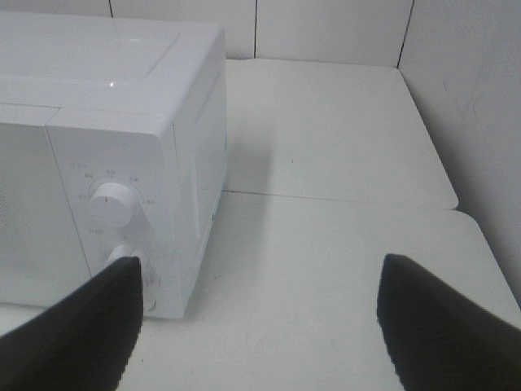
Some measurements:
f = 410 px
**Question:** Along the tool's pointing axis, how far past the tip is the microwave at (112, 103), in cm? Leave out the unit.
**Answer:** 25.0

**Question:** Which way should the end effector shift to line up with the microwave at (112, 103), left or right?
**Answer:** left

